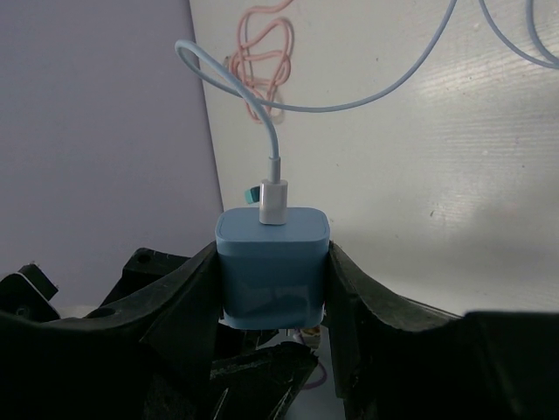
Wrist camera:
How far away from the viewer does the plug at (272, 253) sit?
12 cm

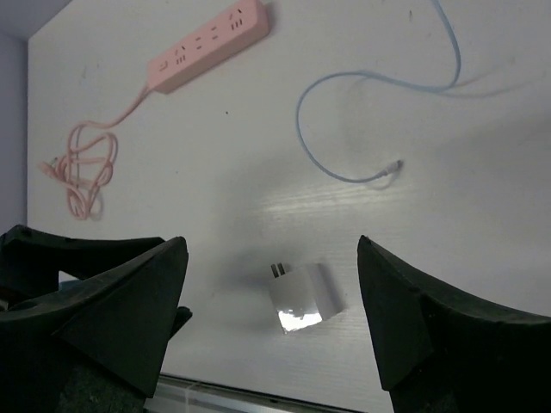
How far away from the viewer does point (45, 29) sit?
74 cm

